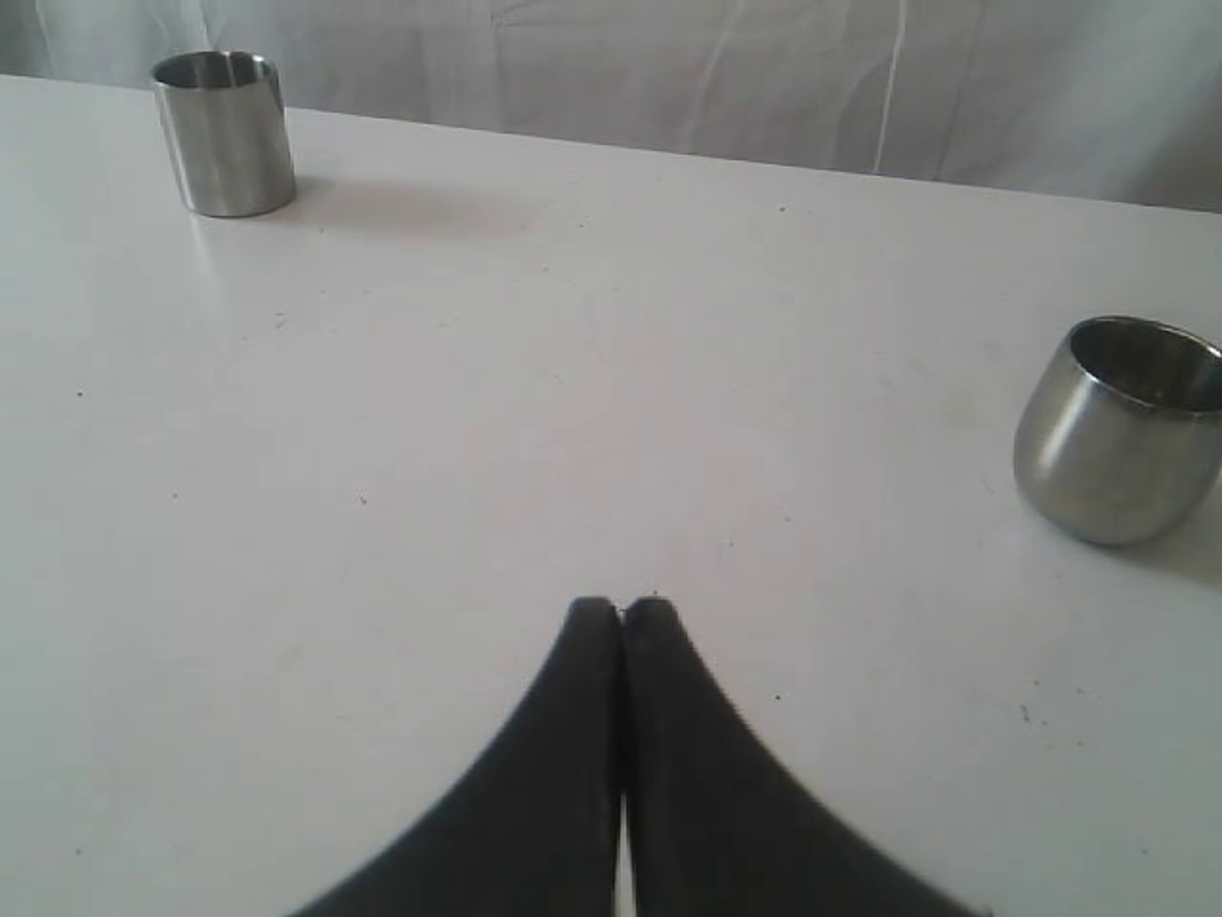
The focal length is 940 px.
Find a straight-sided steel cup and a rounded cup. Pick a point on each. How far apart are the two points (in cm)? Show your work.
Straight-sided steel cup: pixel (226, 134), depth ~ 56.7 cm
Rounded cup: pixel (1117, 430), depth ~ 35.7 cm
Gap in the image plane ~ 45.5 cm
Depth gap = 56.7 - 35.7 = 21.0 cm
Total distance = sqrt(gap in the image plane**2 + depth gap**2) = sqrt(45.5**2 + 21.0**2) = 50.1 cm
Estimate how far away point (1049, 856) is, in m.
0.281
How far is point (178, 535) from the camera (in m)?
0.366
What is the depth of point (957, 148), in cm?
76.7
